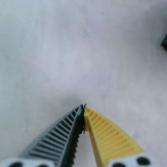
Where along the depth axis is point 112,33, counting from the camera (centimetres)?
15.0 centimetres
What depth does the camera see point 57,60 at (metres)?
0.155 metres
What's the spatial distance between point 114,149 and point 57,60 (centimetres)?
10.1 centimetres
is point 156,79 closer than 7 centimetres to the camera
no
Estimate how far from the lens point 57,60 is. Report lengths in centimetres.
15.5 centimetres
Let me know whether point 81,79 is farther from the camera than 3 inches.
yes
